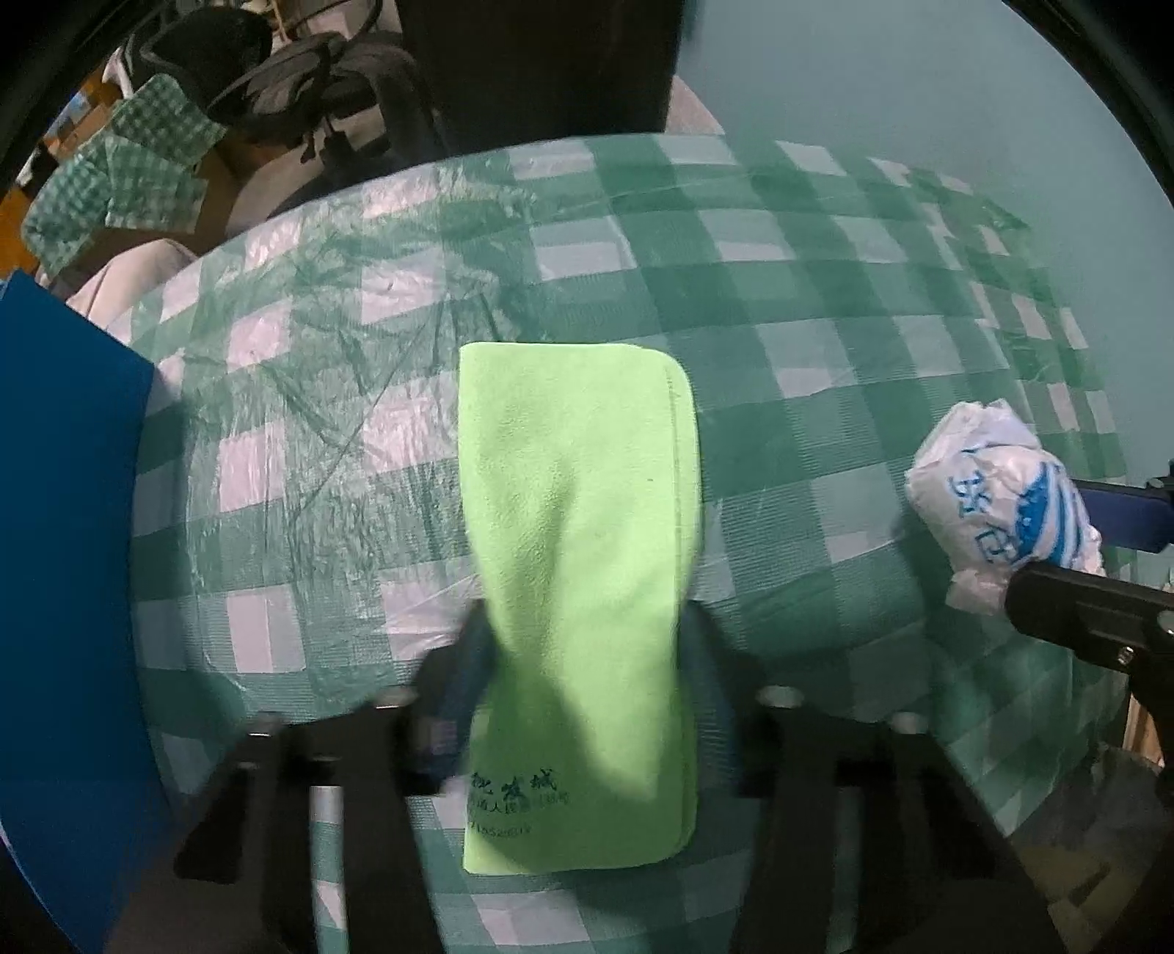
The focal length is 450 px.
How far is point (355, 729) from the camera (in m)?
0.064
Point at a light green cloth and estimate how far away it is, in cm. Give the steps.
Location: (577, 442)
Edge pixels: (488, 608), (680, 605)
Span in pixels = √((680 - 488)² + (608 - 605)²) = 192 px
Physical span ≈ 5.1 cm
Distance = focal length × physical span / span in pixels = 450 × 5.1 / 192 = 12.0 cm
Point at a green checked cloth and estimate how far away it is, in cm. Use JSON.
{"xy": [829, 299], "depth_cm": 14.0}
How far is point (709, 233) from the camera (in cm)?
14.5
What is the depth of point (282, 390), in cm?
12.8
